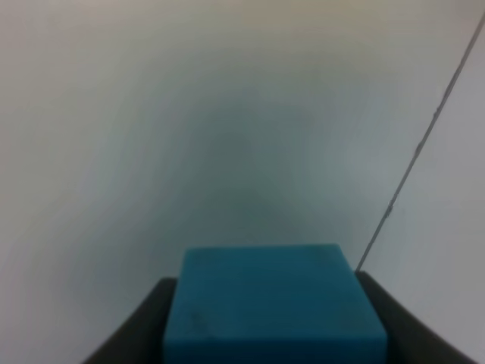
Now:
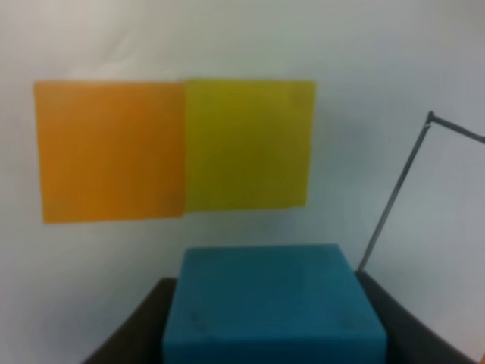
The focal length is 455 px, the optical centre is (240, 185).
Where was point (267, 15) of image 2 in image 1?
out of view
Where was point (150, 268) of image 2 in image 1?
[278, 55]
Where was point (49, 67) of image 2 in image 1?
out of view
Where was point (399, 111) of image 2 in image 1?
out of view
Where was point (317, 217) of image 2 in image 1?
[420, 18]
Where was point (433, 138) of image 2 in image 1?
out of view
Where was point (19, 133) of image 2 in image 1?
out of view
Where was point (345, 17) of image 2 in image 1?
out of view
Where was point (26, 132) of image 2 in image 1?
out of view
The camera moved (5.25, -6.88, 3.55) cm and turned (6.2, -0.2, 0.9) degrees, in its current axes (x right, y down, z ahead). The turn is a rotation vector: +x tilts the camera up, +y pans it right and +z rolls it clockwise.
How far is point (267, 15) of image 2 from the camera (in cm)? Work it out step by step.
Same point in image 1: out of view, so can't triangulate
Estimated depth ~ 16.6 cm
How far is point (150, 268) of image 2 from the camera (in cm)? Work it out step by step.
Same point in image 1: (278, 55)
Lens distortion: small
Without the rotation = (278, 55) rotated by (-6.2, 0.2, -0.9) degrees = (277, 106)
Disparity in y = 106 - 268 = -162 px
Pixels from centre = 106 - 185 = -79 px
Depth = (focal length * move down - pixels from centre * move ahead) / disparity = (455 * (-6.88) - (-79) * 3.55) / (-162) = (-3130.4 - (-280.45)) / (-162) = -2849.95 / (-162) = 17.6 cm
